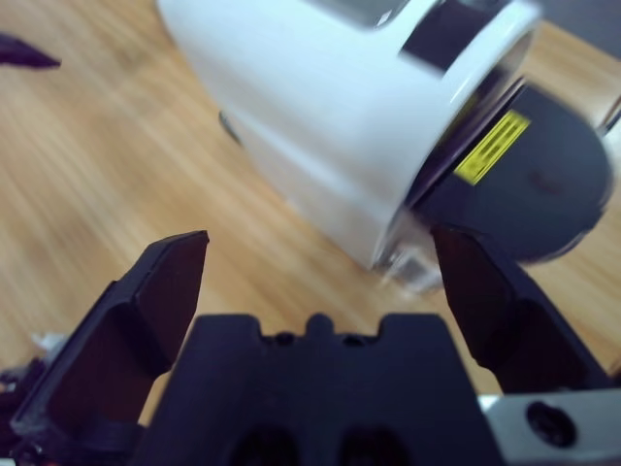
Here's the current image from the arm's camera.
Q1. Tell me the distance from the viewpoint to the surface at (126, 344). Roughly is fine.
A1. 3 in

Q2. How far from the camera would you say the yellow label is? Roughly is fine.
A2. 6 in

Q3. Need depth of the surface at (342, 223) from the camera. Roughly is fine.
A3. 9 in

